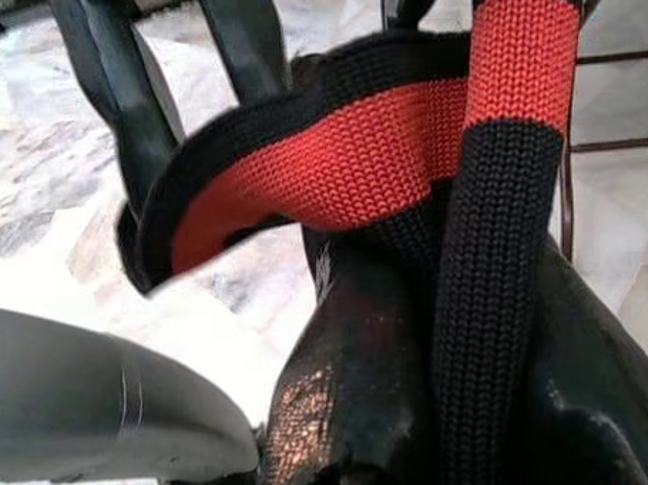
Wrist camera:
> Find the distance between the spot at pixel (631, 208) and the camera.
104.7 centimeters
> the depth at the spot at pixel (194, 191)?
7.4 centimeters
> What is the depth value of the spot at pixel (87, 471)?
33.6 centimeters
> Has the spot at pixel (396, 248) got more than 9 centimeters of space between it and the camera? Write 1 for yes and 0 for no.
0
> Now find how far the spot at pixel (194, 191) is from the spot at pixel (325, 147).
1.9 centimeters
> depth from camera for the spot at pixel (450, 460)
5.6 centimeters
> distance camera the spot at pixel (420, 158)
6.7 centimeters
